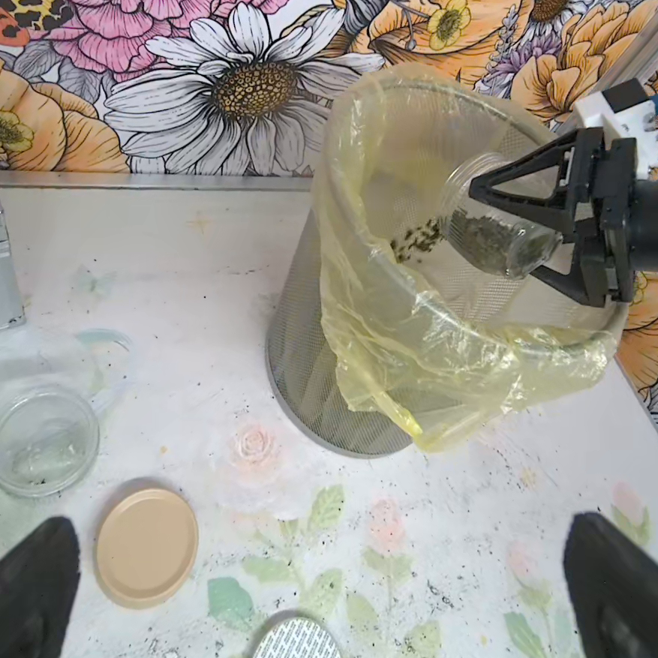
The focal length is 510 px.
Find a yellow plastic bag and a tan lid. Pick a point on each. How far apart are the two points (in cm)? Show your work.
Yellow plastic bag: at (458, 346), depth ~ 31.3 cm
Tan lid: at (147, 540), depth ~ 41.8 cm
Offset in the image plane ~ 28.4 cm
Depth offset = 41.8 - 31.3 = 10.5 cm
Distance = sqrt(offset in the image plane**2 + depth offset**2) = sqrt(28.4**2 + 10.5**2) = 30.3 cm
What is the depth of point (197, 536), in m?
0.431
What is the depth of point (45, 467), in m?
0.428
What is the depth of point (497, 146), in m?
0.490
